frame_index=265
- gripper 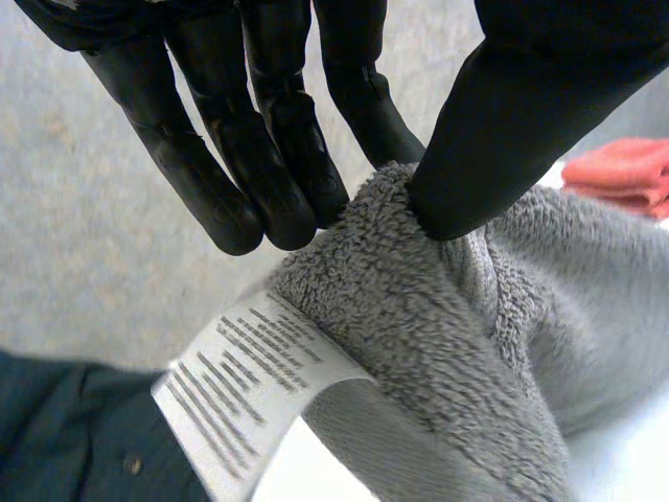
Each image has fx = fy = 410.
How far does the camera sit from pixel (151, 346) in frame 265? 70.5 cm
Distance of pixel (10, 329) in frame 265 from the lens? 60.2 cm
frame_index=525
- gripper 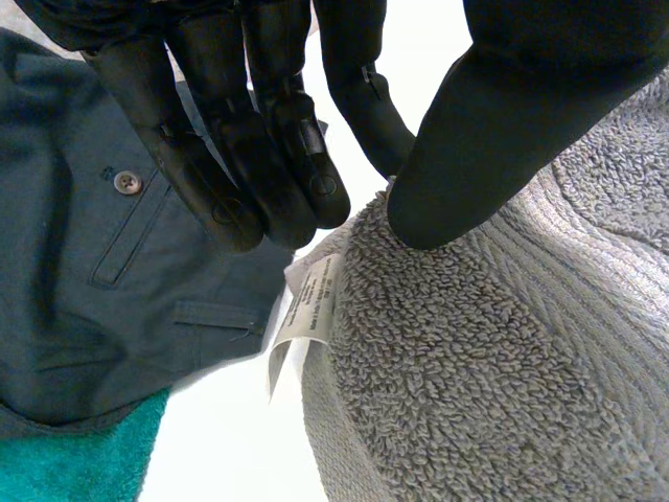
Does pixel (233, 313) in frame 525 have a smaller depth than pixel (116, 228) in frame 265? Yep
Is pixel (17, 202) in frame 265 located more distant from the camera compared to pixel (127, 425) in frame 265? Yep
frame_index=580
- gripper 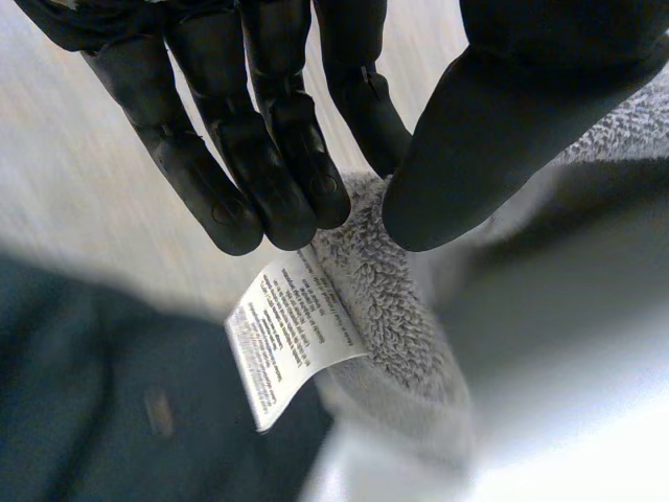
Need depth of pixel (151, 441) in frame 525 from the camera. 23.0 cm
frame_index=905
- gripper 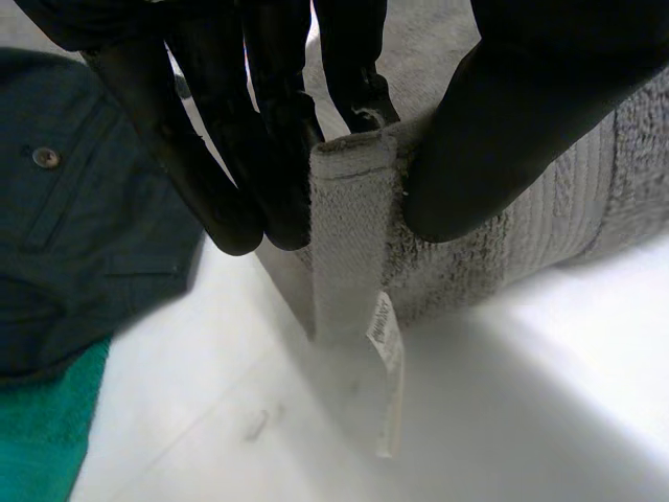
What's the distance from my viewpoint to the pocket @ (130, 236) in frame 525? 24.6 cm
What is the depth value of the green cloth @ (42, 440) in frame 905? 25.3 cm
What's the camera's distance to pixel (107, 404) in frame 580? 26.2 cm
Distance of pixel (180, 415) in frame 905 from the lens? 22.6 cm
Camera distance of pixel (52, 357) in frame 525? 22.3 cm
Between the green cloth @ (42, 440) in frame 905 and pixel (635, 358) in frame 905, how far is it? 31.8 cm
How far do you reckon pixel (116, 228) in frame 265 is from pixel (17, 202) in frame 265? 12.8 cm
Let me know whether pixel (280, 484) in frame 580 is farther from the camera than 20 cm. Yep
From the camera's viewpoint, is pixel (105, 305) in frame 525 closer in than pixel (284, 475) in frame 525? Nope
